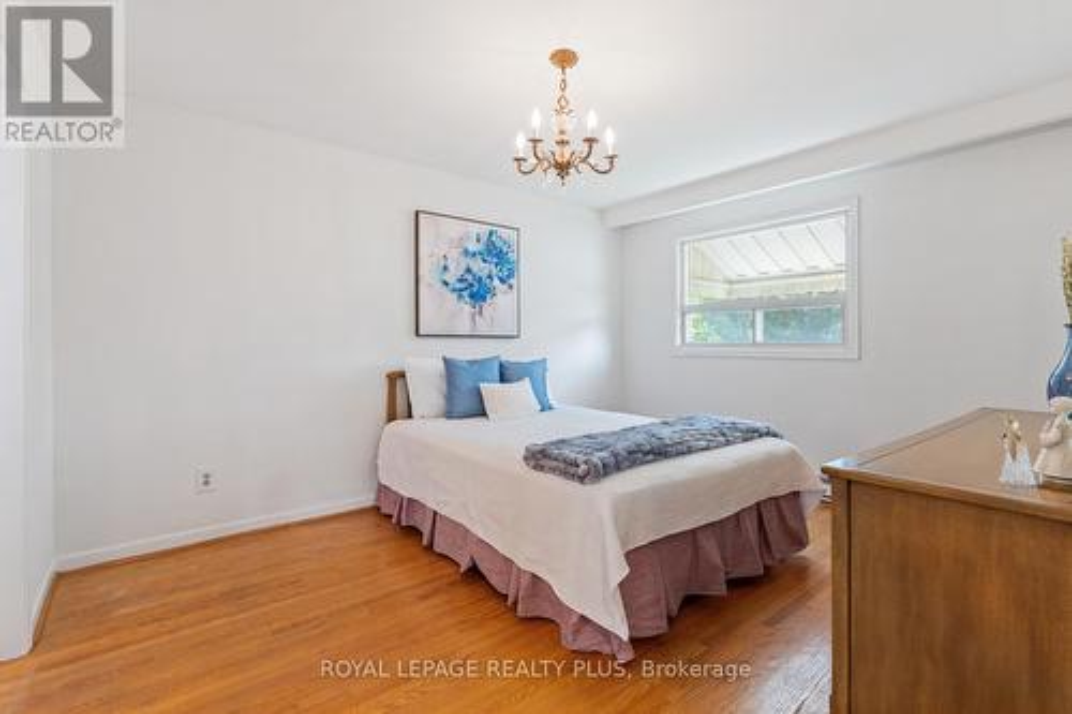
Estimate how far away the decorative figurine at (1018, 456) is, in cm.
100.3
